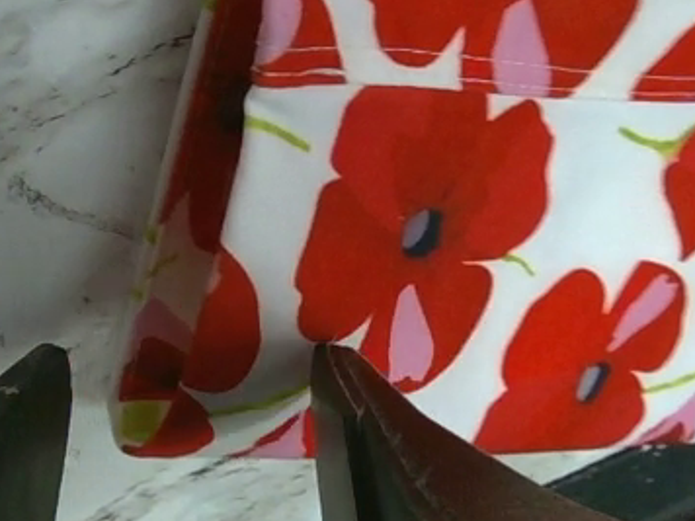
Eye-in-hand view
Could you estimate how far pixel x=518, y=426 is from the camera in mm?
Roughly 200 millimetres.

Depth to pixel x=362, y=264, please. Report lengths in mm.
Roughly 153 millimetres.

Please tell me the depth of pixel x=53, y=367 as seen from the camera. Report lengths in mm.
Roughly 125 millimetres.

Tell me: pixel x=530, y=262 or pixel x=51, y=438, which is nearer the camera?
Pixel x=51, y=438.

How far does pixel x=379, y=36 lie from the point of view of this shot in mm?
Roughly 133 millimetres.

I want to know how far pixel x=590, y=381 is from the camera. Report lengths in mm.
Roughly 205 millimetres.

